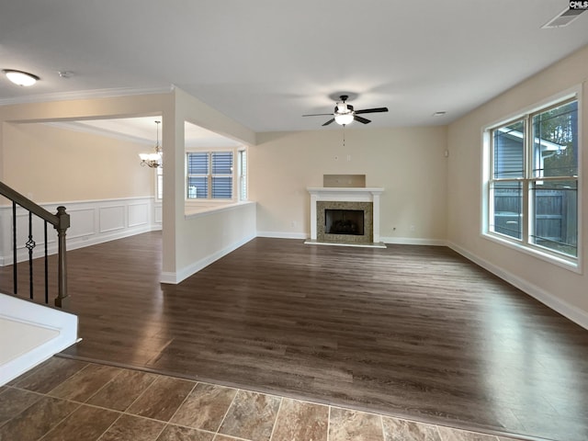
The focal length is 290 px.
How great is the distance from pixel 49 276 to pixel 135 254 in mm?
1483

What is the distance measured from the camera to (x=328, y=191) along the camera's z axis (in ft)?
23.0

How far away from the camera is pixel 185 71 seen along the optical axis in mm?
3418

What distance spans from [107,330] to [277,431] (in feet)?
6.34

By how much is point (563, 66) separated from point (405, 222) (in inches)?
163

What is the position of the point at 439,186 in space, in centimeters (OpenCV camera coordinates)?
(336, -77, 664)

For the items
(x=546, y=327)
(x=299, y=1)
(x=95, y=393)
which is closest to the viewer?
(x=95, y=393)

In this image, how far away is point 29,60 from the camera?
3.13 meters

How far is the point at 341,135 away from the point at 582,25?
4.71 metres

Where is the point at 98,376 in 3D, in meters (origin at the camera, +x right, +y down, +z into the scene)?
(-1.34, 1.07, 1.98)

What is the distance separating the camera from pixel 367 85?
3959mm

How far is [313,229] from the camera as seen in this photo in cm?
716

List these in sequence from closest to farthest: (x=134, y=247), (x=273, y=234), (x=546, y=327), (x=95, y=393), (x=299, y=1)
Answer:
1. (x=95, y=393)
2. (x=299, y=1)
3. (x=546, y=327)
4. (x=134, y=247)
5. (x=273, y=234)

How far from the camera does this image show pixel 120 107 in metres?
4.06

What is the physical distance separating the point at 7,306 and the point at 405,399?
8.68 feet

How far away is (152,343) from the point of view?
241 centimetres

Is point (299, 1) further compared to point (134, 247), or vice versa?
point (134, 247)

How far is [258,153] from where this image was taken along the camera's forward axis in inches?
293

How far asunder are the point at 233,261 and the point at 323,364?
3276mm

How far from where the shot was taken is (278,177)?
739 cm

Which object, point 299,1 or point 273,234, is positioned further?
point 273,234

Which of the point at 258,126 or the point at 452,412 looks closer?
the point at 452,412

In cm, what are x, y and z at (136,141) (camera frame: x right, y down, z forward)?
(-418, -211, 764)
